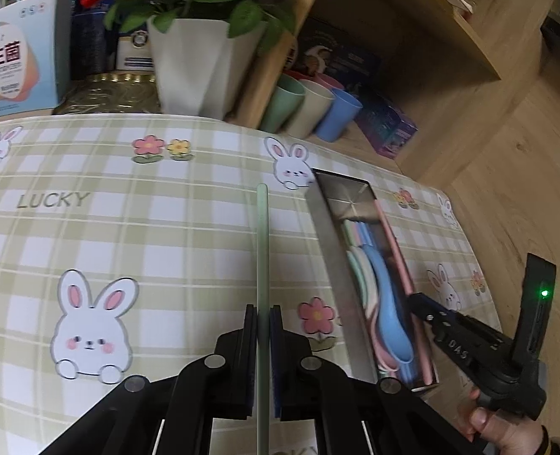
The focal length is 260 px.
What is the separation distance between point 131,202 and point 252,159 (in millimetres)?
170

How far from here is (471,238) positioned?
1.695ft

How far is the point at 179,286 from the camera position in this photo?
0.674 ft

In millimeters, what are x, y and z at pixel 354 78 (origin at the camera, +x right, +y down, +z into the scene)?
(205, -406, 601)

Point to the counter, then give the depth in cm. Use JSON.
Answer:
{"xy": [95, 226], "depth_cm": 20.2}

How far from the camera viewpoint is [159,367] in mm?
159

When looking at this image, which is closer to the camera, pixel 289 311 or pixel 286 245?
pixel 289 311

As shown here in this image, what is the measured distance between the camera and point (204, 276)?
221 millimetres

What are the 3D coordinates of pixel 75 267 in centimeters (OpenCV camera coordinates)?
(-17.7, 3.2, 17.1)

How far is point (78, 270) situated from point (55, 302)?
37mm

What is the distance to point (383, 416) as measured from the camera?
5.3 centimetres

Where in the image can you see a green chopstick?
(262, 259)

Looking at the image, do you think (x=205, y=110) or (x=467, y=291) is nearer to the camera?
(x=205, y=110)

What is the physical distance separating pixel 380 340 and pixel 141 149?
1.129ft

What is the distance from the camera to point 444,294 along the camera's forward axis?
1.158 ft

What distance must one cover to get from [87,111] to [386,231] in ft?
1.66

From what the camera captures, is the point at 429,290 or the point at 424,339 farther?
the point at 429,290

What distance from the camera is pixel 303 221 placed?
0.31m

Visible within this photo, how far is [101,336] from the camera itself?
152 mm
